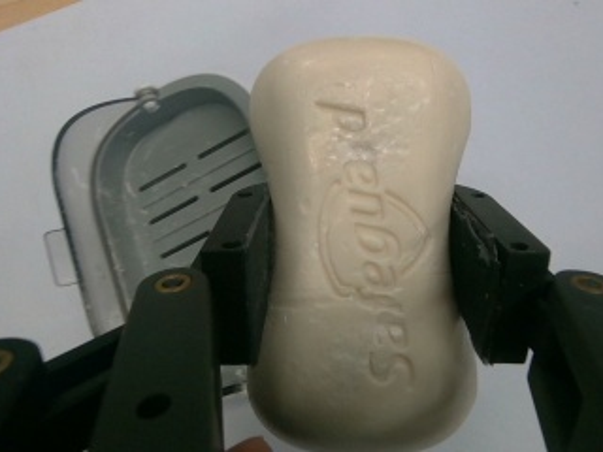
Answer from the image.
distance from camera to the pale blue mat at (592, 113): 211 mm
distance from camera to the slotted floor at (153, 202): 179 mm
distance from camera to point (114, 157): 178 mm
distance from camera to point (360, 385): 73 mm
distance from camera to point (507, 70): 220 mm
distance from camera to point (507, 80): 219 mm
